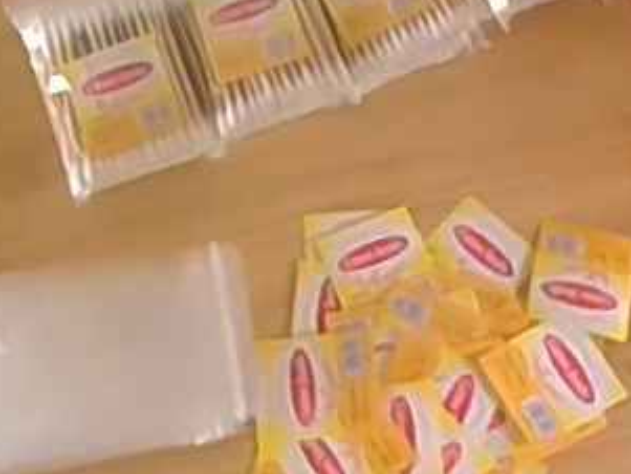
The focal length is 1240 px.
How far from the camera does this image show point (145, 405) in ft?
1.554

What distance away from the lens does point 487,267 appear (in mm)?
492

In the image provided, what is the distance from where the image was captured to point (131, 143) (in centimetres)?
48.3

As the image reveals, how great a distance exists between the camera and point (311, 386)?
0.479 meters

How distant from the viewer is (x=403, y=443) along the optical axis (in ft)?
1.527

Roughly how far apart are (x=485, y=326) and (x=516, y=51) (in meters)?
0.124

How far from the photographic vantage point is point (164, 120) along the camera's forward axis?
1.591 ft

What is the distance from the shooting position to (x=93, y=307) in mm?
476

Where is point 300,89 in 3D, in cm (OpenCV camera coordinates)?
(-0.6, -5.9, 49.0)

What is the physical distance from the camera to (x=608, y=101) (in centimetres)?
52.0

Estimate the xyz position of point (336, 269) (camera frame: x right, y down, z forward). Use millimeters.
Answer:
(8, 12, 493)

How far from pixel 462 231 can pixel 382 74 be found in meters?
0.071

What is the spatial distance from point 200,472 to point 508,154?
18.5 centimetres

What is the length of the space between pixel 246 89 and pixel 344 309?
9.5cm

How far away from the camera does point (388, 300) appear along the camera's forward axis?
0.487m

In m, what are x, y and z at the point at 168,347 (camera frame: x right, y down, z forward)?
(-0.056, 0.041, 0.477)

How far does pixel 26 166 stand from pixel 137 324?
94mm

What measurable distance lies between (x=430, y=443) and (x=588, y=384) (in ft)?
0.210
